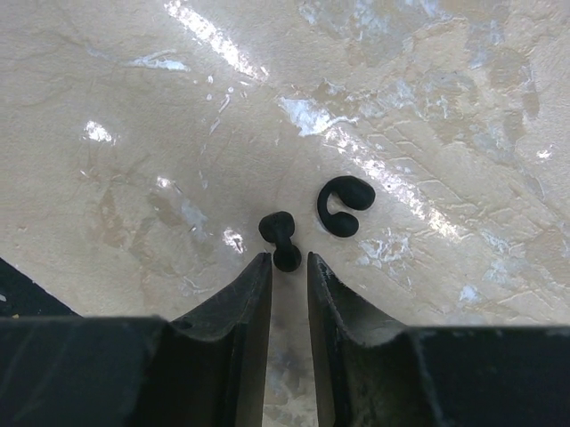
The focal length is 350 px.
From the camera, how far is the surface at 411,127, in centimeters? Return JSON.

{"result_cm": 15.6}

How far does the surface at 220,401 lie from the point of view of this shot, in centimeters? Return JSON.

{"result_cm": 5.4}

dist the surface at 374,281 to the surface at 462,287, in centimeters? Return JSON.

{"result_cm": 4.2}

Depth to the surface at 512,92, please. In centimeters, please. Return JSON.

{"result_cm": 15.4}

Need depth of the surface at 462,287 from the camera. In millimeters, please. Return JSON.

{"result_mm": 163}

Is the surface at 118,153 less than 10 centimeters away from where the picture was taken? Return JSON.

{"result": false}

